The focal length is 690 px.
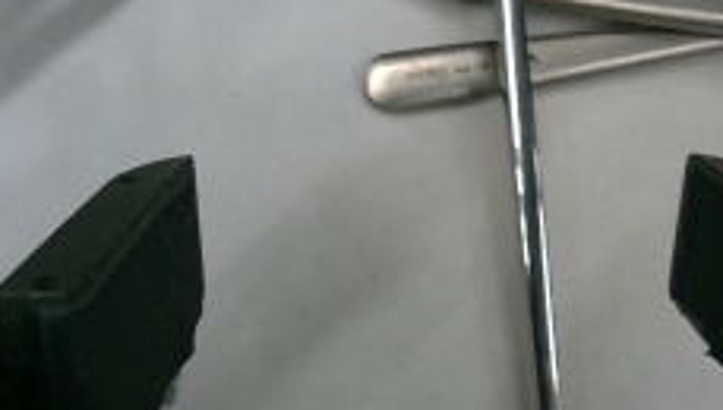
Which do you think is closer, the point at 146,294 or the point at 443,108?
the point at 146,294

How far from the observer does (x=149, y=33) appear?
0.473ft

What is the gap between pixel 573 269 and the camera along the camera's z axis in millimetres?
149

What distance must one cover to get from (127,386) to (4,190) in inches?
3.10

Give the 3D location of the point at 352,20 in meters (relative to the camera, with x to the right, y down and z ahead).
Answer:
(-0.002, -0.041, 0.150)

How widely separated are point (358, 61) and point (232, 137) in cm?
3.2

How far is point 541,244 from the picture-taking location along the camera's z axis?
0.148 m

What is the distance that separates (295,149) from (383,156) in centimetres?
1.9

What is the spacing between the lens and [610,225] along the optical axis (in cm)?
15.1

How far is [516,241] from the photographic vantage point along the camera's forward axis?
5.84 inches

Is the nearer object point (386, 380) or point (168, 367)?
point (168, 367)

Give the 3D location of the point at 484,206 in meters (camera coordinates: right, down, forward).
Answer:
(0.027, 0.000, 0.148)

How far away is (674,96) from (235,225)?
0.105m

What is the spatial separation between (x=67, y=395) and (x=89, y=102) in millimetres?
89

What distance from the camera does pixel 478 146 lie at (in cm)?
15.0

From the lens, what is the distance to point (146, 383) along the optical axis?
0.269 ft

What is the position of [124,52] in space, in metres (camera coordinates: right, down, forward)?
(-0.050, -0.032, 0.143)

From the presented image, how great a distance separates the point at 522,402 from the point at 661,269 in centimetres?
4.3

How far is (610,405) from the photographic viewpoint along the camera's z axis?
14.7 centimetres

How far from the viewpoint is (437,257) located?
0.146 metres

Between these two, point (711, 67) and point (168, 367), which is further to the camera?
point (711, 67)
